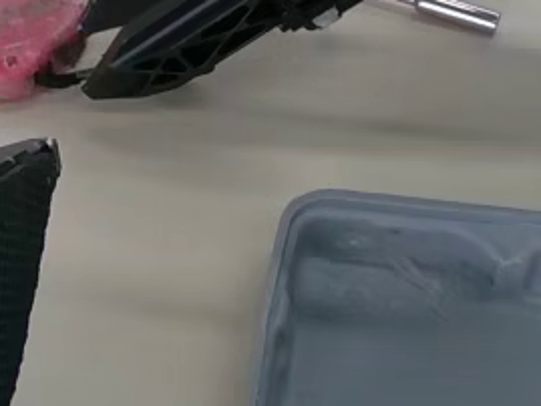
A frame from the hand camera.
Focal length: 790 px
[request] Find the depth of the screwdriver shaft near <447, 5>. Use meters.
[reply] 0.320
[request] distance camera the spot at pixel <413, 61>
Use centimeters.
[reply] 30.1
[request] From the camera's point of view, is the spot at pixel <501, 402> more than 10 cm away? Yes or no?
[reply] yes
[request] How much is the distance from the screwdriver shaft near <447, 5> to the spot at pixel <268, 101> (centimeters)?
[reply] 9.4
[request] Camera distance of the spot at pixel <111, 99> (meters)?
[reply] 0.283
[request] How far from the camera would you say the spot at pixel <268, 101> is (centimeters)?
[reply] 28.3
